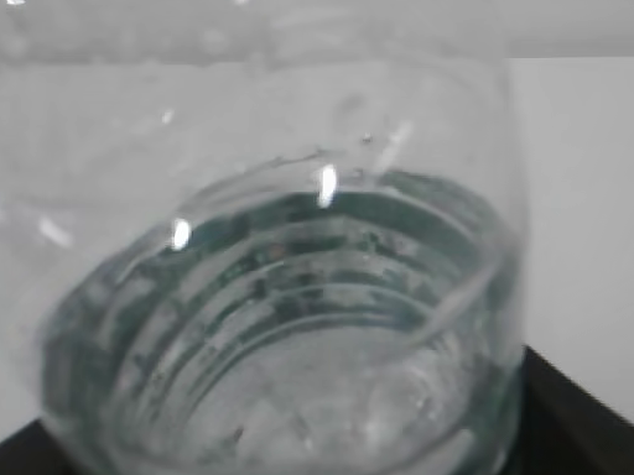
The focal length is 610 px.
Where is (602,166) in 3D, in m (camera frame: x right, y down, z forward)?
(0.111, -0.028, 0.236)

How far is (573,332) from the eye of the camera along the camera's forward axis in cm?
17.4

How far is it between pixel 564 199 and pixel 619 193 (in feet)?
0.063

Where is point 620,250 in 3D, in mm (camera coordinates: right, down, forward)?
(99, 4, 197)

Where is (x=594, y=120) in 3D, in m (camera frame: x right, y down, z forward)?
(0.121, -0.051, 0.263)

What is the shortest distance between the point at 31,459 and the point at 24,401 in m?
0.130

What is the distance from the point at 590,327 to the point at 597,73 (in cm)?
17.2

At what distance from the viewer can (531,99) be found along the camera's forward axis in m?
0.288

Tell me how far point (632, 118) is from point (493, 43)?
0.340ft

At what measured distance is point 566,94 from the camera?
0.940 feet

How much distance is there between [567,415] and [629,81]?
252mm

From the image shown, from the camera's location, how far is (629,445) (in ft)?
0.251

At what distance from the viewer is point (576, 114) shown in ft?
0.887

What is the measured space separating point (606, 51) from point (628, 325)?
210 millimetres

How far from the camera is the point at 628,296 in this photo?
0.596ft

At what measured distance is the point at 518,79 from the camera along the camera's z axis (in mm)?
307

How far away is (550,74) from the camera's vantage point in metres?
0.305

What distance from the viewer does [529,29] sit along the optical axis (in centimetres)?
33.3
